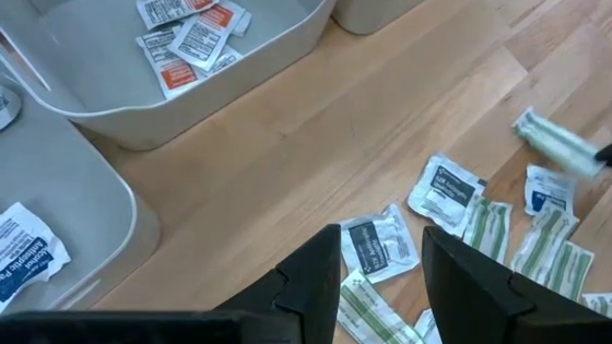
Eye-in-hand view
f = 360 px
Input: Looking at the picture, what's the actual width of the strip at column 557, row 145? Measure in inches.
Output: 1.2 inches.
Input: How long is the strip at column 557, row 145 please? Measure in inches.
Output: 3.7 inches.
